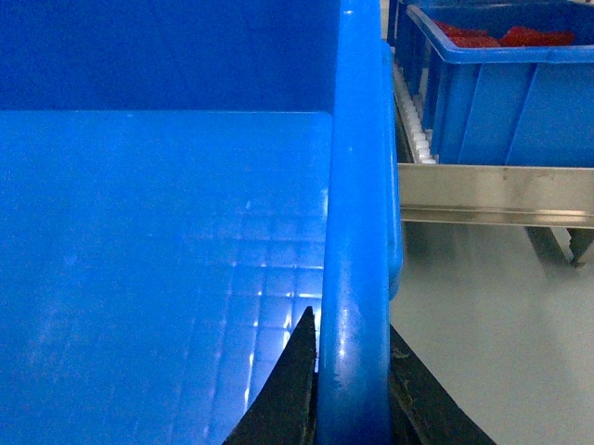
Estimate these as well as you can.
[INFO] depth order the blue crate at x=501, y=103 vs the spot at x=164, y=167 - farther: blue crate at x=501, y=103
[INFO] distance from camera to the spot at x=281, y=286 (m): 0.25
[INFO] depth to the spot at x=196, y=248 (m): 0.27
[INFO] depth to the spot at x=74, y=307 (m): 0.26
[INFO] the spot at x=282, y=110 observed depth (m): 0.31
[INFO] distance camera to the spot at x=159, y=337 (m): 0.25
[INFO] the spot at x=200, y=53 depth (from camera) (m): 0.28
